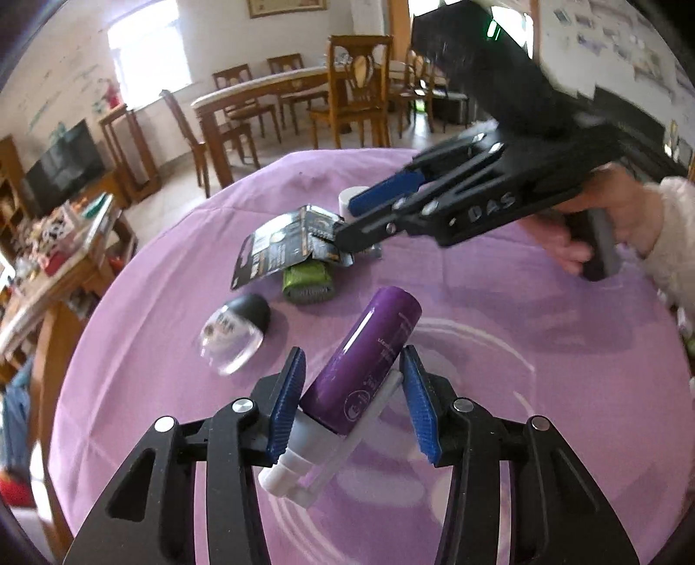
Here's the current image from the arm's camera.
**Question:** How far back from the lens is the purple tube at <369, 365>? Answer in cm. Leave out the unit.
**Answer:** 11.8

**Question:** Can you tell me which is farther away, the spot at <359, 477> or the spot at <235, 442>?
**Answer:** spot at <359, 477>

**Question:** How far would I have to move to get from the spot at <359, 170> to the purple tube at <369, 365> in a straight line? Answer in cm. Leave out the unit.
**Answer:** 28.3

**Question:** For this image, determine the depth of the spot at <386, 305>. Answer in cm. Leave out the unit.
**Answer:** 13.4

